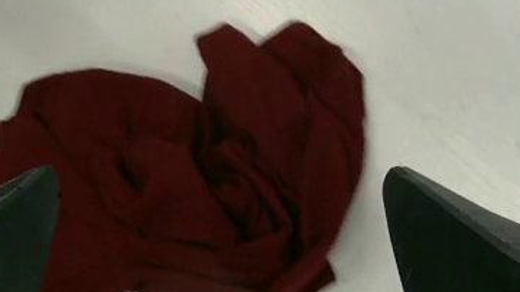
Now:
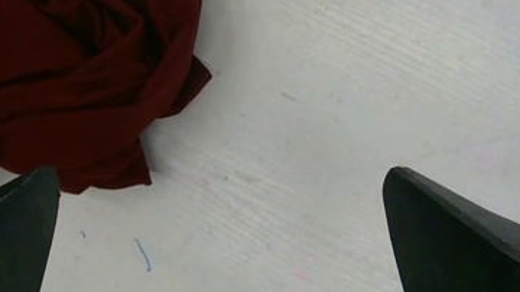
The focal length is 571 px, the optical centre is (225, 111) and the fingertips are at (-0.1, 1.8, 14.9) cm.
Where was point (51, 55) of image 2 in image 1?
[212, 232]
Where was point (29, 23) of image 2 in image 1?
[203, 204]
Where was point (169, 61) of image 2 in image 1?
[304, 263]
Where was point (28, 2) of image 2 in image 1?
[205, 183]
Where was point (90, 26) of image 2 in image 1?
[248, 216]
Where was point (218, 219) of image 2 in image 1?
out of view
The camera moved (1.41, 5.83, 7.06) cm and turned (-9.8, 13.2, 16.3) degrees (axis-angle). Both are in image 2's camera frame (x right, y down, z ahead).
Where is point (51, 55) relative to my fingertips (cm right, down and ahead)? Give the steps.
In image 1: (212, 232)
Lens distortion: small
With the camera's turn undone = (212, 232) rotated by (9.8, -13.2, -16.3) degrees = (102, 153)
Parallax in y = 153 - 55 = 98 px
Pixels from centre = 153 - 111 = 42 px
Depth = (focal length * move down - pixels from centre * move ahead) / parallax = (571 * 5.83 - 42 * 7.06) / 98 = (3328.93 - 296.52) / 98 = 3032.41 / 98 = 30.9 cm
Right of the camera = (x - centre x) * depth / focal length = (51 - 225) * 30.9 / 571 = -9.4 cm
Down from the camera = (y - centre y) * depth / focal length = (55 - 111) * 30.9 / 571 = -3.0 cm
From the fingertips = (right, down, depth) - fingertips = (-9.4, -3.0, 30.9) - (-0.1, 1.8, 14.9) = (-9.3, -4.8, 16.0) cm
Between the fingers? no
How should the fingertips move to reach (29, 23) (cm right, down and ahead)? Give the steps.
In image 1: (203, 204)
Lens distortion: small
With the camera's turn undone = (203, 204) rotated by (9.8, -13.2, -16.3) degrees = (84, 129)
Parallax in y = 129 - 23 = 106 px
Pixels from centre = 129 - 111 = 18 px
Depth = (focal length * move down - pixels from centre * move ahead) / parallax = (571 * 5.83 - 18 * 7.06) / 106 = (3328.93 - 127.08) / 106 = 3201.85 / 106 = 30.2 cm
Right of the camera = (x - centre x) * depth / focal length = (29 - 225) * 30.2 / 571 = -10.4 cm
Down from the camera = (y - centre y) * depth / focal length = (23 - 111) * 30.2 / 571 = -4.7 cm
From the fingertips = (right, down, depth) - fingertips = (-10.4, -4.7, 30.2) - (-0.1, 1.8, 14.9) = (-10.3, -6.5, 15.3) cm
Between the fingers? no
